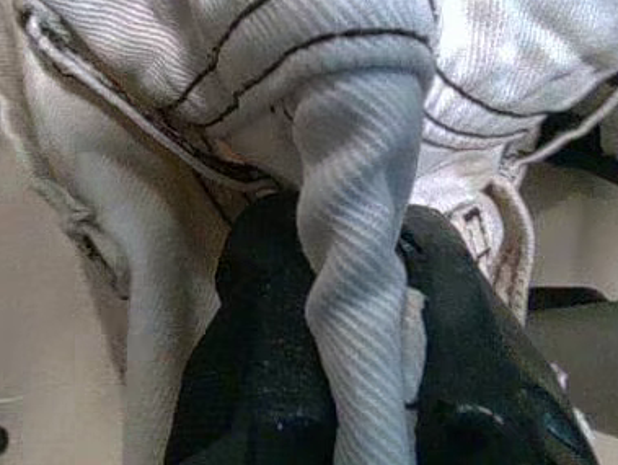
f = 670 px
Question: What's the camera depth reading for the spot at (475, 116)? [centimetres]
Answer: approx. 9.8 centimetres

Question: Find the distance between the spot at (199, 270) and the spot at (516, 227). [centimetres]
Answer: approx. 5.8 centimetres

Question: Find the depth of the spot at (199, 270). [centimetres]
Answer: approx. 9.9 centimetres

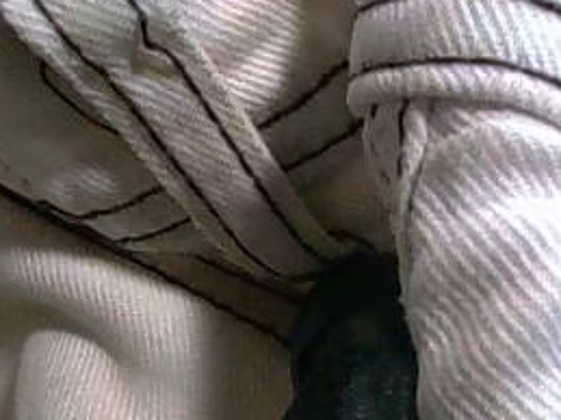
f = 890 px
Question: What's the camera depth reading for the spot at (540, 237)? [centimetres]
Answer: approx. 6.0 centimetres

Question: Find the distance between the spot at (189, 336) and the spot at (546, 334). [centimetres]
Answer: approx. 5.0 centimetres

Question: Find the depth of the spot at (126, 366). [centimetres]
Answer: approx. 10.1 centimetres

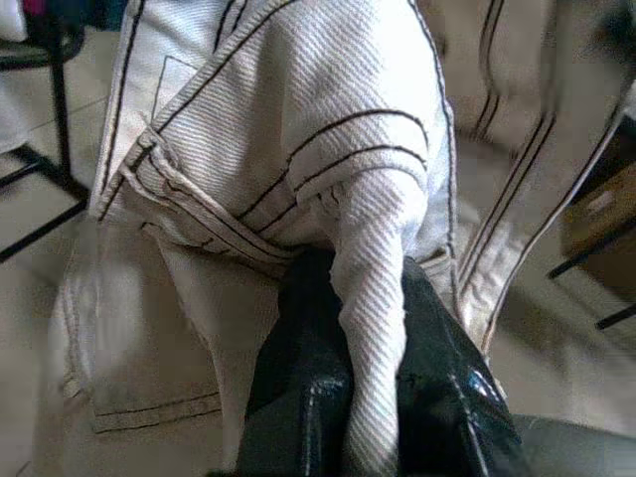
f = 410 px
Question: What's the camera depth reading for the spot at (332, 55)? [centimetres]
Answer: approx. 6.8 centimetres

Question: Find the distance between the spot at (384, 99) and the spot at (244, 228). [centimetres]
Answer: approx. 4.1 centimetres

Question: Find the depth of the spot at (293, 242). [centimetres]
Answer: approx. 8.3 centimetres

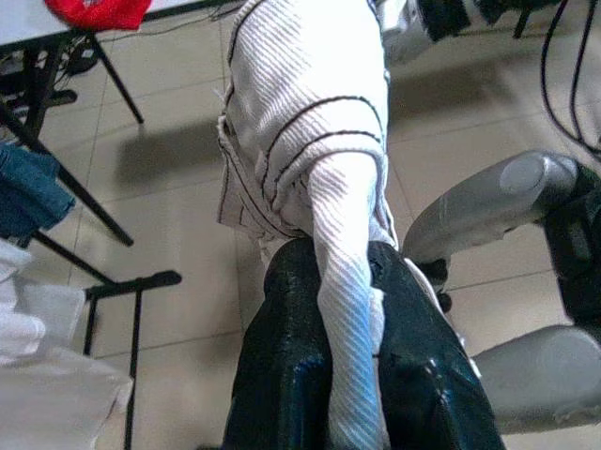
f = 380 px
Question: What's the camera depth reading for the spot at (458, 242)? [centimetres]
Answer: approx. 62.0 centimetres

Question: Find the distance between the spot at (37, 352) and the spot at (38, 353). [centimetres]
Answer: approx. 0.9 centimetres

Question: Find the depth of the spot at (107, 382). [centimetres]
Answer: approx. 88.5 centimetres

